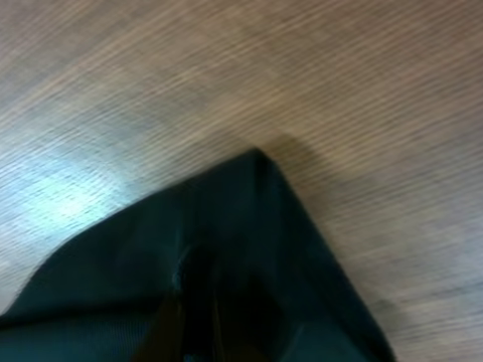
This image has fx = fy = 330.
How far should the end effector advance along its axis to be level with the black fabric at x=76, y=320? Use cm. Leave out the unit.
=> 4.8
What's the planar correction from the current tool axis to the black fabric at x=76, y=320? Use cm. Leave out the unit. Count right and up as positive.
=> [-6.5, -6.3]
